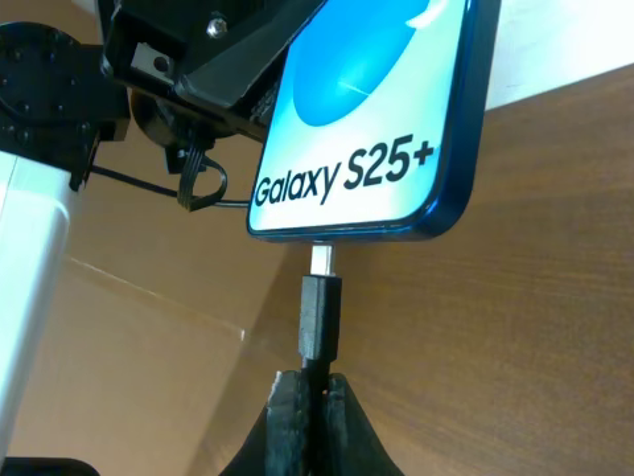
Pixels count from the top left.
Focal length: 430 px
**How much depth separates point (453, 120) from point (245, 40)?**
approximately 6.6 cm

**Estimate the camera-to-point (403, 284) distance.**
approximately 56.2 cm

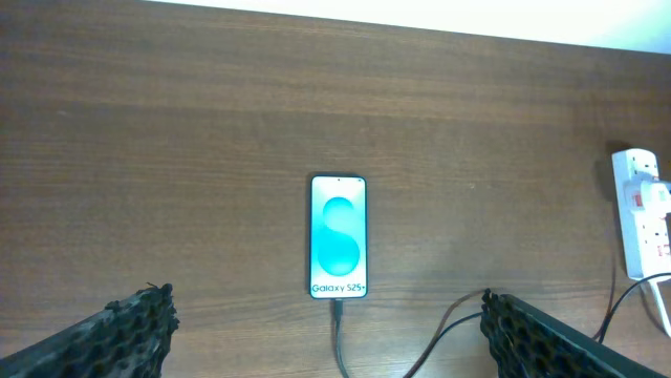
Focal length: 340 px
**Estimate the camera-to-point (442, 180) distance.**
approximately 49.8 cm

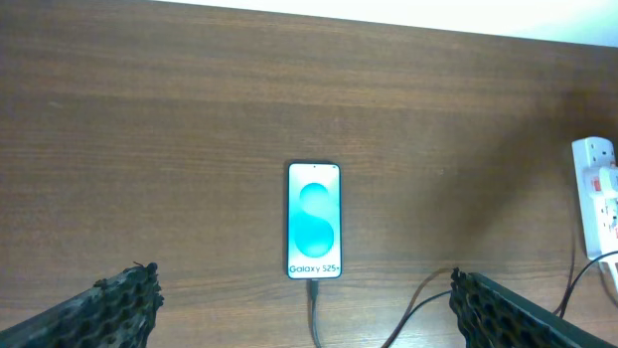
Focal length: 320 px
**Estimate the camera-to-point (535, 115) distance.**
approximately 56.0 cm

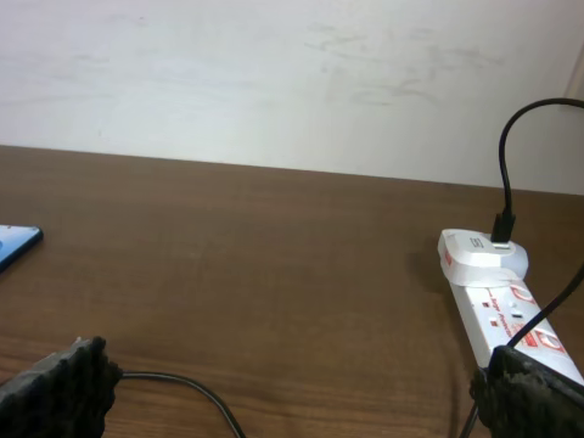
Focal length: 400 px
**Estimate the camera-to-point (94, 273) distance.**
approximately 38.5 cm

